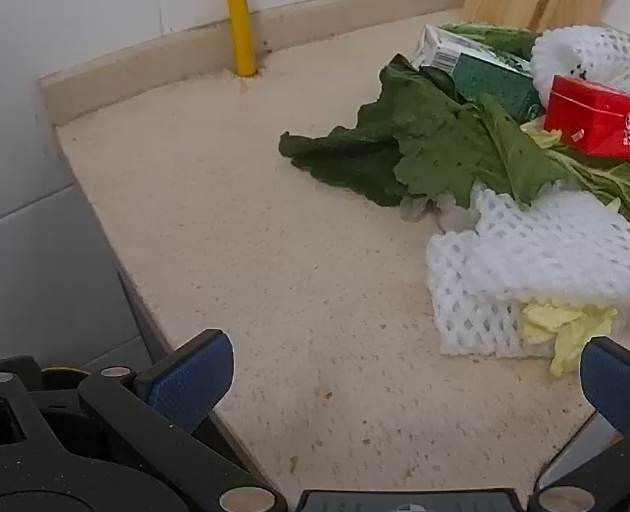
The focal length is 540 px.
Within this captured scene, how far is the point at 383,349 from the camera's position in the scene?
26.9cm

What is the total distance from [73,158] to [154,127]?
0.234 feet

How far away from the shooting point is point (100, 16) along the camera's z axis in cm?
40.3

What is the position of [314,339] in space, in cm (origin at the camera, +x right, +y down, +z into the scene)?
(-0.1, 4.2, 27.4)

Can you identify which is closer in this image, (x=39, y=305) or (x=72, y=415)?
(x=72, y=415)

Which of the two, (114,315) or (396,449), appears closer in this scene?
(396,449)

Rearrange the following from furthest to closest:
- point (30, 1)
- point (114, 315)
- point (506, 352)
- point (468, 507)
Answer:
point (114, 315), point (30, 1), point (506, 352), point (468, 507)

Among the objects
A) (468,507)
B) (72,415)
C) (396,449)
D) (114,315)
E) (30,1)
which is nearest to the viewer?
(468,507)

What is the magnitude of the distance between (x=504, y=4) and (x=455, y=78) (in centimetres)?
21.2

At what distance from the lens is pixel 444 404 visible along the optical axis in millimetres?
245

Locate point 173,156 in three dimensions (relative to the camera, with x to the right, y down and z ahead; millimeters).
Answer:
(-106, -71, 387)

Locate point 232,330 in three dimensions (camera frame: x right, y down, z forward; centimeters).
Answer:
(-4.3, 3.9, 27.9)

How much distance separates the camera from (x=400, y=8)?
573 mm

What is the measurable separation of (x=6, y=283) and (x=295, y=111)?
343 millimetres

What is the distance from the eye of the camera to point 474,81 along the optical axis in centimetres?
38.2

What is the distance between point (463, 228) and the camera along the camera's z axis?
12.08 inches

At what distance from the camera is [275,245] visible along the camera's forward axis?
0.32 meters

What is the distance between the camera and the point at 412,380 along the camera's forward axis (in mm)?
255

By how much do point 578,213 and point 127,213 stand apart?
27.5cm

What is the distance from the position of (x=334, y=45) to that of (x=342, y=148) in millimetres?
212

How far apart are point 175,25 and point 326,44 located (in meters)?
0.16

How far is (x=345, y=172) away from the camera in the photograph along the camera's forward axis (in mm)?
361
